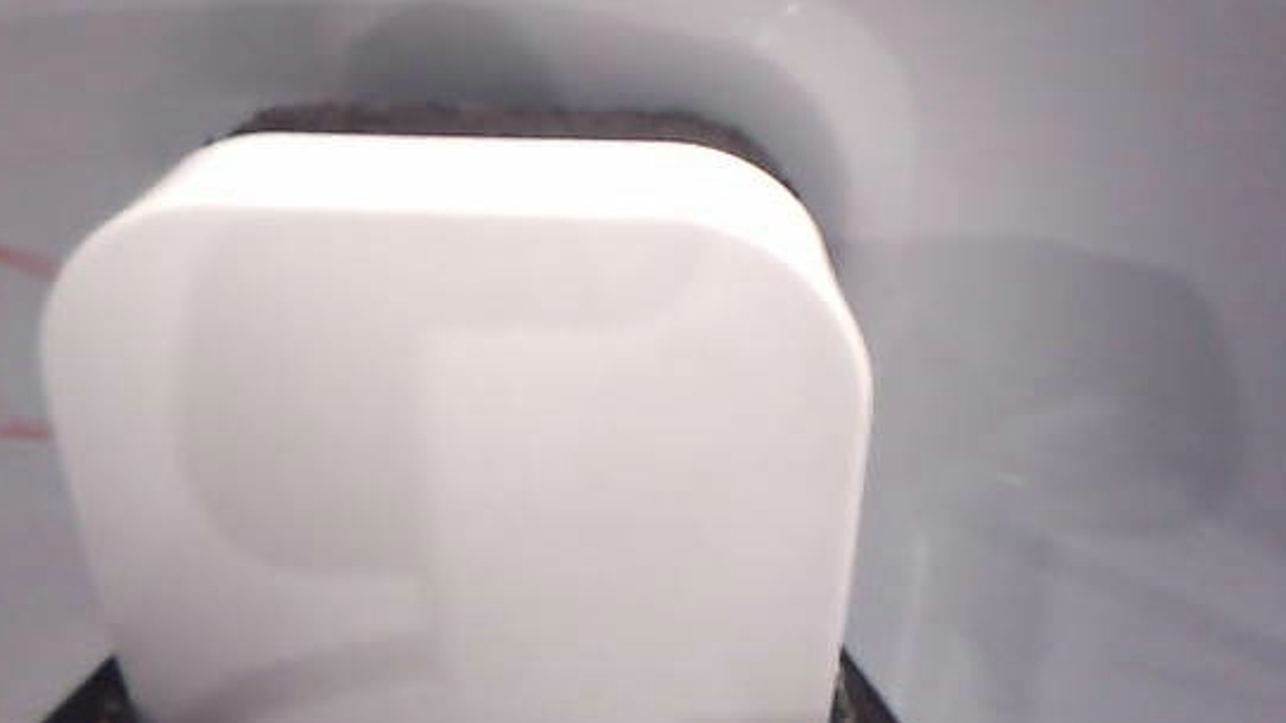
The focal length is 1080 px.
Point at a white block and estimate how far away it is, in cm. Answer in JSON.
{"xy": [461, 501], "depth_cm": 8.0}
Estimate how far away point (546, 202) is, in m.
0.071
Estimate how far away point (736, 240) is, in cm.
7.1
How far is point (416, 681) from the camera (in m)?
0.087
